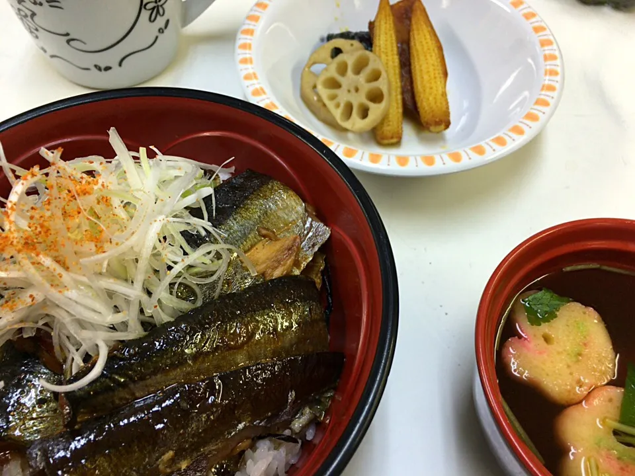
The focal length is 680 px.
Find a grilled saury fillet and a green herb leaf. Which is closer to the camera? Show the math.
Grilled saury fillet: at (207, 345), depth ~ 23.8 cm
Green herb leaf: at (543, 306), depth ~ 26.5 cm
Comparison: 23.8 < 26.5
Closer: grilled saury fillet
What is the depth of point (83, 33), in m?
0.328
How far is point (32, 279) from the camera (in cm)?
24.5
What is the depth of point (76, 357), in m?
0.246
